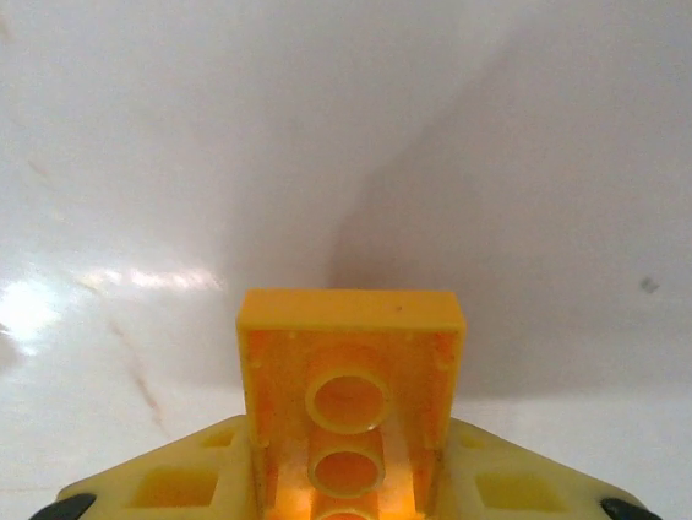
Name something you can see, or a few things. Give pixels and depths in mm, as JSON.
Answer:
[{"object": "held lego", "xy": [349, 396], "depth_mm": 75}]

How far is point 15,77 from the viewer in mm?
80

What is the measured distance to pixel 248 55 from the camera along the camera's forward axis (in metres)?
0.078

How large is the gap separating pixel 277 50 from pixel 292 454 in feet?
0.222

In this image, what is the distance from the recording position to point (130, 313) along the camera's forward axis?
0.322ft

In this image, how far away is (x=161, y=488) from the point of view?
2.75 inches

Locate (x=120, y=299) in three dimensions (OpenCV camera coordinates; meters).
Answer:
(-0.046, 0.008, 0.097)

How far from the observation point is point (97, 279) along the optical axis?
3.74 inches

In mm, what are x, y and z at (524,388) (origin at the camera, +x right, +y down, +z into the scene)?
(38, 27, 103)

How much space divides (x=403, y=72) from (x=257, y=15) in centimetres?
2.4

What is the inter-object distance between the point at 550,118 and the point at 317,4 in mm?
42

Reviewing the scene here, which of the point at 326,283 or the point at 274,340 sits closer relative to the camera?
the point at 274,340

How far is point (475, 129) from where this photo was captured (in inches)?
3.20

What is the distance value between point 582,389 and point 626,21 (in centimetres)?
7.0

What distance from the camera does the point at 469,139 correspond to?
0.082 meters

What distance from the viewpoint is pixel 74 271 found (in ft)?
0.310

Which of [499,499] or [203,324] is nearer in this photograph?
[499,499]
